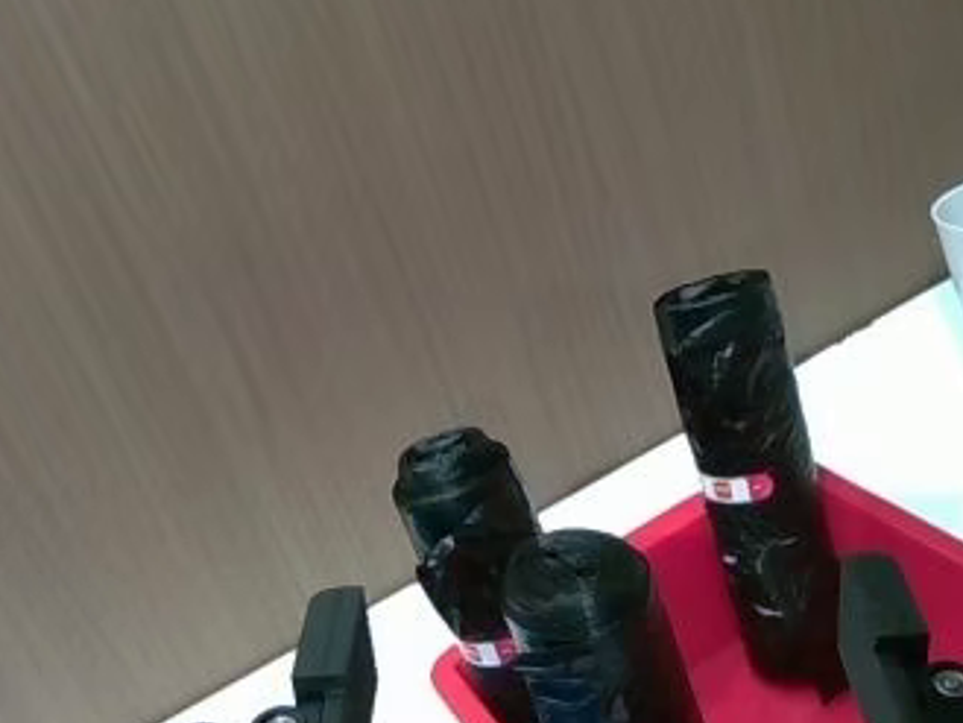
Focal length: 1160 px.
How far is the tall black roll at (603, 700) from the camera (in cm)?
31.3
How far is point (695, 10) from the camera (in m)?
0.630
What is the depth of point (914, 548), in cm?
42.4
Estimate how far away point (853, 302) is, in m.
0.721
